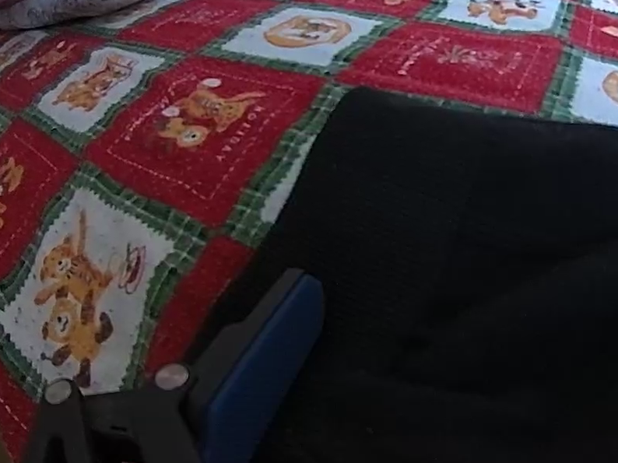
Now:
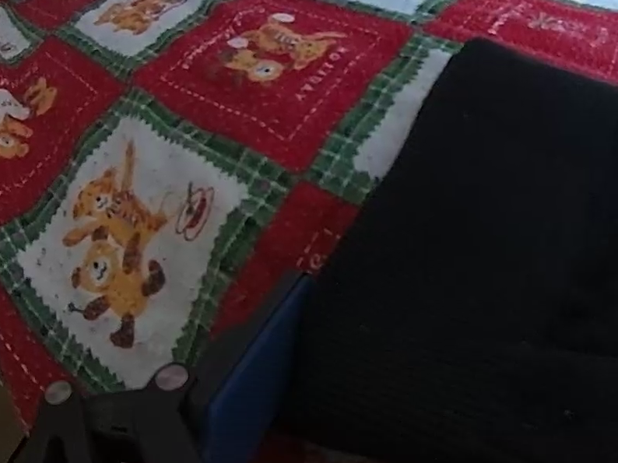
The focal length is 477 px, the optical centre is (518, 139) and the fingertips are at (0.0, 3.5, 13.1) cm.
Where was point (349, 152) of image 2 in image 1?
[258, 205]
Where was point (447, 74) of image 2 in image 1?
[327, 127]
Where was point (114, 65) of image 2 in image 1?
[69, 142]
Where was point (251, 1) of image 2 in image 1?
[184, 70]
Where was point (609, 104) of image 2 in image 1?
[473, 139]
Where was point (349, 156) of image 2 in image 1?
[258, 208]
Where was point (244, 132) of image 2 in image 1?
[172, 195]
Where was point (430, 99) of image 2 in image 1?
[311, 153]
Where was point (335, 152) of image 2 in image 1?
[246, 206]
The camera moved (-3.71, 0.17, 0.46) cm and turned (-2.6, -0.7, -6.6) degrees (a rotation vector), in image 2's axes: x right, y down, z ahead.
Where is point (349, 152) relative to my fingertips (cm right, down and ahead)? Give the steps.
Same point in image 1: (258, 205)
Lens distortion: too large to triangulate
Depth by eye: about 14.4 cm
Right of the camera: about -5.3 cm
Down from the camera: about 0.4 cm
Offset = (right, down, depth) - fingertips = (-5.3, 0.4, 14.4) - (0.0, 3.5, 13.1) = (-5.3, -3.1, 1.3) cm
Is that point where the fingertips would close? no
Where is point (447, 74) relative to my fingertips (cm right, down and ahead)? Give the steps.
Same point in image 1: (327, 127)
Lens distortion: too large to triangulate
Depth by eye: about 14.3 cm
Right of the camera = (x - centre x) * depth / focal length = (447 - 518) * 14.3 / 477 = -2.1 cm
Down from the camera = (y - centre y) * depth / focal length = (74 - 139) * 14.3 / 477 = -1.9 cm
Offset = (right, down, depth) - fingertips = (-2.1, -1.9, 14.3) - (0.0, 3.5, 13.1) = (-2.1, -5.4, 1.2) cm
Is that point where the fingertips would close? no
